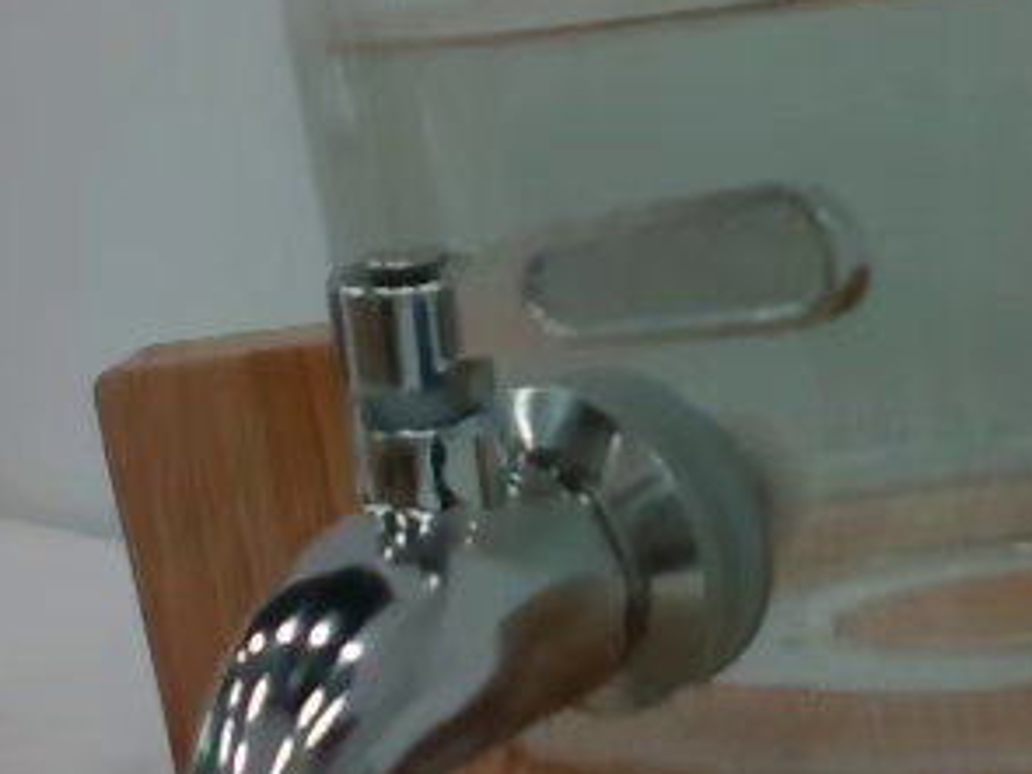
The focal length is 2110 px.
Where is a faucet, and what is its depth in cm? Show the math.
Position in the image: (557, 541)
Edge pixels: (334, 525), (747, 646)
Span in pixels = √((747 − 334)² + (646 − 525)²) = 430 px
Physical span ≈ 4.3 cm
Depth = focal length × physical span ÷ span in pixels = 2110 × 4.3 ÷ 430 = 21.1 cm
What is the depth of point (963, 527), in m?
0.206
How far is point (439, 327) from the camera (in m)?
0.183
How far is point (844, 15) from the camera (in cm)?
19.4
